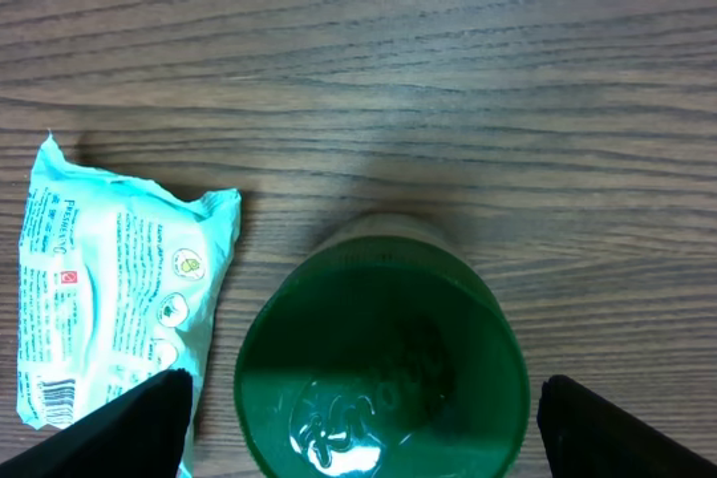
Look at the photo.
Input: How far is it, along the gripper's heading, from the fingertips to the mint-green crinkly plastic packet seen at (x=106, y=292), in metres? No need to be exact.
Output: approx. 0.07 metres
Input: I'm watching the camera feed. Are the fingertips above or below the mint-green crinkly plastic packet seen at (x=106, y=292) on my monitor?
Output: below
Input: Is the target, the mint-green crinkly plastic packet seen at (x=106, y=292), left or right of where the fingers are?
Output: left
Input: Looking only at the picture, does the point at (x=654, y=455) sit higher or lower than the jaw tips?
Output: lower
